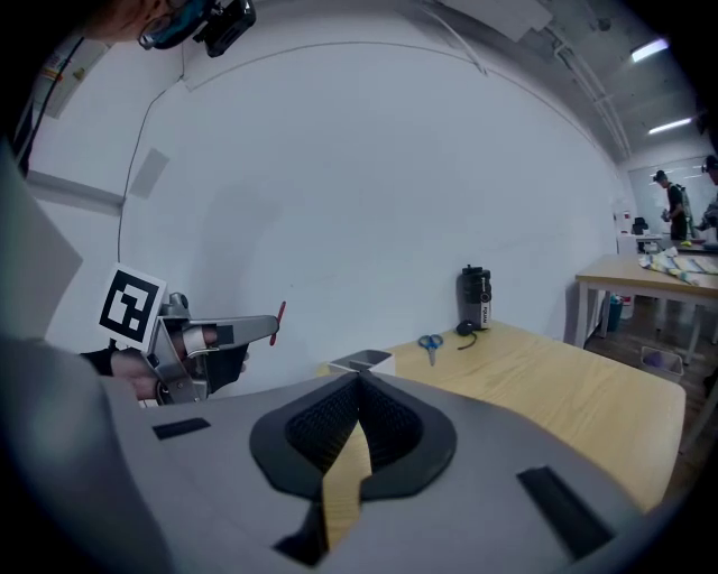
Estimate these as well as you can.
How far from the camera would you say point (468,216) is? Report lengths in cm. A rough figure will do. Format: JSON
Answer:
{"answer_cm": 49}
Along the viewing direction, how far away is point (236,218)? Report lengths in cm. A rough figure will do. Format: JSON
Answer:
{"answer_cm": 42}
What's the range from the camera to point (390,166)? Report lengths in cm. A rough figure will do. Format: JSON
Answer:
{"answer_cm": 45}
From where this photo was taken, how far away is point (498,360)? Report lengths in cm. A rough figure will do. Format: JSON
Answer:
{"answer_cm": 30}
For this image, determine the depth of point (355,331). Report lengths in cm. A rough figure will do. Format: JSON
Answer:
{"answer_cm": 48}
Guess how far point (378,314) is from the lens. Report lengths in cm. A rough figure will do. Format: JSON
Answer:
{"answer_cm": 48}
